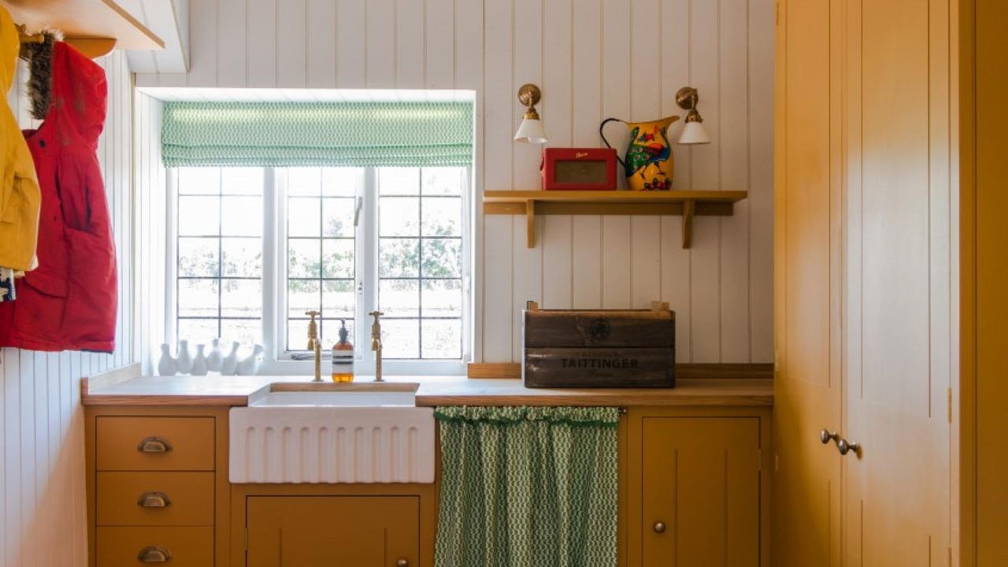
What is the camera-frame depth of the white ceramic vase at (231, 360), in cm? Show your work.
Opposite edges: (234, 341), (227, 375)
Physical size across the view ~ 13.8 cm
Size in pixels = sqrt((234 - 227)**2 + (375 - 341)**2) = 35 px
Focal length ~ 700 px
Distance from the camera = focal length * physical size / size in pixels = 700 * 13.8 / 35 = 276.0 cm
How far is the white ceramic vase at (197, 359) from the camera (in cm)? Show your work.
Opposite edges: (200, 344), (198, 375)
Physical size across the view ~ 12.4 cm
Size in pixels = sqrt((200 - 198)**2 + (375 - 344)**2) = 31 px
Distance from the camera = focal length * physical size / size in pixels = 700 * 12.4 / 31 = 280.0 cm
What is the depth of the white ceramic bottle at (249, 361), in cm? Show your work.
Opposite edges: (262, 346), (238, 375)
Physical size across the view ~ 15.2 cm
Size in pixels = sqrt((262 - 238)**2 + (375 - 346)**2) = 38 px
Distance from the camera = focal length * physical size / size in pixels = 700 * 15.2 / 38 = 280.0 cm
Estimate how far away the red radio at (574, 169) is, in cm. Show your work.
Opposite edges: (540, 169), (618, 169)
Physical size across the view ~ 27.4 cm
Size in pixels = 618 - 540 = 78 px
Distance from the camera = focal length * physical size / size in pixels = 700 * 27.4 / 78 = 245.9 cm
